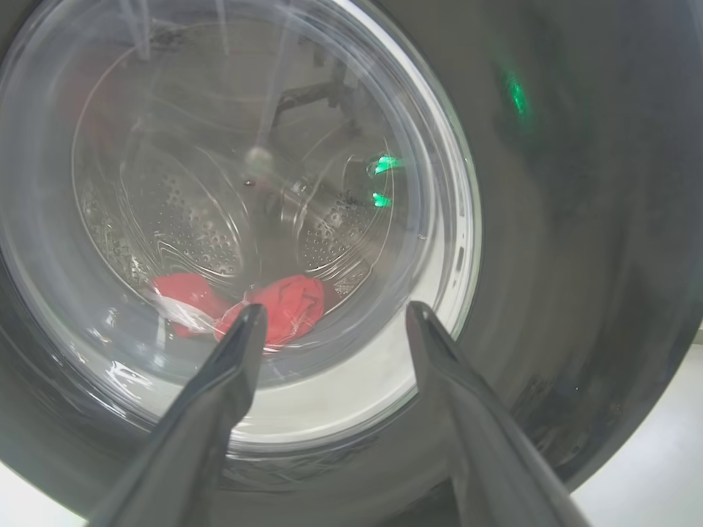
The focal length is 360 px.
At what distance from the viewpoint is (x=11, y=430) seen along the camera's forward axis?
0.801 ft

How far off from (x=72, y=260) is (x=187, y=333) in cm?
11.6

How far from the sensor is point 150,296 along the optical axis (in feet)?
1.077

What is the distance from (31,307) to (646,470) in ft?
3.561

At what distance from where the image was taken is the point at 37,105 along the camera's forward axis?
0.214 m

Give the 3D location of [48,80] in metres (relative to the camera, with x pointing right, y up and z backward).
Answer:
(-0.196, 0.119, -0.211)

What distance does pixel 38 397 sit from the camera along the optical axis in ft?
0.823

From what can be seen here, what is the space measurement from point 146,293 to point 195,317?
0.168 feet

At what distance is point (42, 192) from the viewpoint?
0.797 ft

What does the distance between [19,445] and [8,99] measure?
0.250 m

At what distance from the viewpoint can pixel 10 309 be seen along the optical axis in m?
0.239

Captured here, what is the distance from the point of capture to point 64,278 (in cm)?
26.6

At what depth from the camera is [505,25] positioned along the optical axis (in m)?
0.189

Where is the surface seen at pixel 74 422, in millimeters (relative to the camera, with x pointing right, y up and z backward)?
(-217, -126, -264)

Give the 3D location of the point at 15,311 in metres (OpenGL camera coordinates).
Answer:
(-0.246, -0.036, -0.242)

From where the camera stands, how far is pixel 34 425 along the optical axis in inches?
9.85
